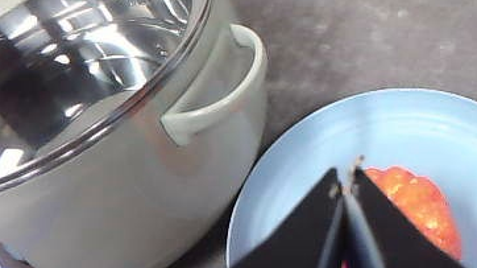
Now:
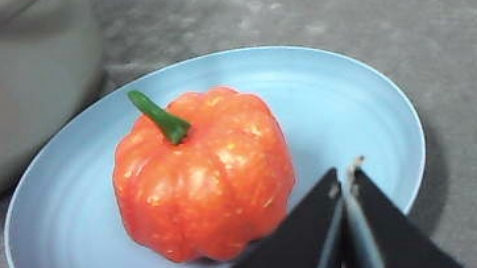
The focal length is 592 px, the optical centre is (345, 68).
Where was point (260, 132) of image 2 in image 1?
[440, 225]
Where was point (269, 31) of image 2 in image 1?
[401, 46]
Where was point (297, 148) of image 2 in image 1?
[449, 196]
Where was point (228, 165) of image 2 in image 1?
hidden
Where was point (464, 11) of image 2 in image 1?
out of view
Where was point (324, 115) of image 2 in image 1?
[470, 161]
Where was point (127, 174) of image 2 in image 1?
hidden
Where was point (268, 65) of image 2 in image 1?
[413, 104]
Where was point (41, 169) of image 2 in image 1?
[240, 216]
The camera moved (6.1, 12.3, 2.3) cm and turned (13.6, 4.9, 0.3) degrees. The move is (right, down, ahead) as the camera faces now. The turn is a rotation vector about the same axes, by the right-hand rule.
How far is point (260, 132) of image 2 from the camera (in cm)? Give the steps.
Same point in image 1: (440, 225)
Lens distortion: small
With the camera's turn undone = (440, 225) rotated by (-13.6, -4.9, -0.3) degrees = (396, 386)
Disparity in y = 386 − 132 = 254 px
Pixels from centre = 386 − 68 = 318 px
Depth = (focal length × move down − pixels from centre × move ahead) / disparity = (592 × 12.3 − 318 × 2.3) / 254 = (7281.6 − 731.4) / 254 = 6550.2 / 254 = 25.8 cm
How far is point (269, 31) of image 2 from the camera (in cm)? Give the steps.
Same point in image 1: (401, 46)
Lens distortion: small
With the camera's turn undone = (401, 46) rotated by (-13.6, -4.9, -0.3) degrees = (351, 188)
Disparity in y = 188 − 31 = 157 px
Pixels from centre = 188 − 68 = 120 px
Depth = (focal length × move down − pixels from centre × move ahead) / disparity = (592 × 12.3 − 120 × 2.3) / 157 = (7281.6 − 276) / 157 = 7005.6 / 157 = 44.6 cm
